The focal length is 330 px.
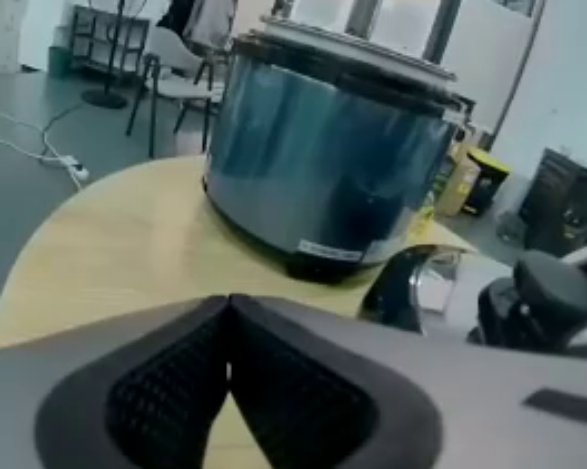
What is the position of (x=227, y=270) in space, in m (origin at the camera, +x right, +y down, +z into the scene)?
(-0.059, 0.034, 0.313)

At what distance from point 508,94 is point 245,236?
3.935m

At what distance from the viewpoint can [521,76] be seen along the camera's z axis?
3.017 m

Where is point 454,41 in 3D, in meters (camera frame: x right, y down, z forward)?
(1.714, -1.822, 2.937)

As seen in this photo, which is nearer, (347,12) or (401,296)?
(401,296)

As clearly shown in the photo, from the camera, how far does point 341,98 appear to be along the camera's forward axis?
0.779 ft

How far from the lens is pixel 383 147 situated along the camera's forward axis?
25.5 centimetres

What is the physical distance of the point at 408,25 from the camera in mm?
2886

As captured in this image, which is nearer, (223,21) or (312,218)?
(312,218)

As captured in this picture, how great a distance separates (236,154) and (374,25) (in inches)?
132.73

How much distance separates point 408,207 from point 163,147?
83.29 inches

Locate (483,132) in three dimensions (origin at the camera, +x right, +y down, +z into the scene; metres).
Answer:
(2.117, -1.002, 3.444)

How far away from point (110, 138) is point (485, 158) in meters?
3.258

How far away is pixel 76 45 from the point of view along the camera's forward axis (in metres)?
2.637

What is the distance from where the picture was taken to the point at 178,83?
1.965 m

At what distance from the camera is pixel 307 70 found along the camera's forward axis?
0.237 metres

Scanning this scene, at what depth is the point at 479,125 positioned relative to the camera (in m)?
3.388

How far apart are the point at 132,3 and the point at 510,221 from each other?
4180 mm

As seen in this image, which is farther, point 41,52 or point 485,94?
point 485,94

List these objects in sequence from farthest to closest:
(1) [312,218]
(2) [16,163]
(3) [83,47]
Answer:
(3) [83,47] > (2) [16,163] > (1) [312,218]

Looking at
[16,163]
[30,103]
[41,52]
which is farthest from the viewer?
[41,52]

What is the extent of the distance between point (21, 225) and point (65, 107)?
149.9 cm

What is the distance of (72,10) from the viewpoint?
2309mm
